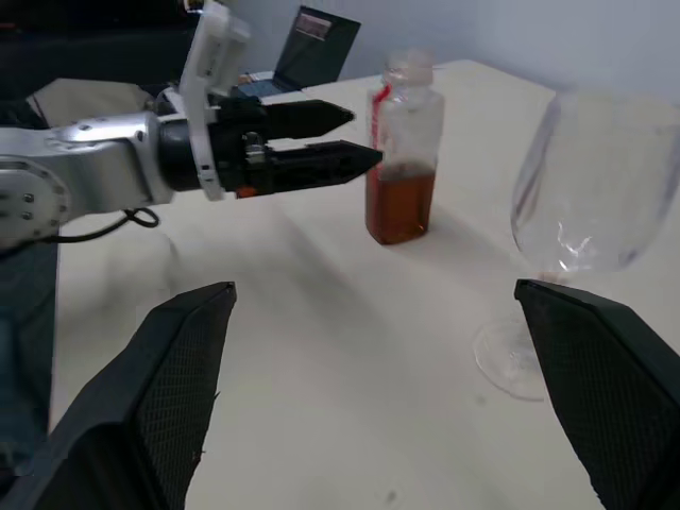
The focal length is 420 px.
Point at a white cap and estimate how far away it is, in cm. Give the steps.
Pixel: (409, 68)
Edge pixels: (387, 67), (432, 67)
Span in pixels = 432 - 387 = 45 px
True span ~ 3.3 cm
Distance from the camera = focal length * true span / span in pixels = 420 * 3.3 / 45 = 30.8 cm
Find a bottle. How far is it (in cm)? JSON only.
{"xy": [407, 111], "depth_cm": 30.7}
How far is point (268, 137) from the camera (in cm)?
30.0
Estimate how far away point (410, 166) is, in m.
0.334
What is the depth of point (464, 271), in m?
0.357
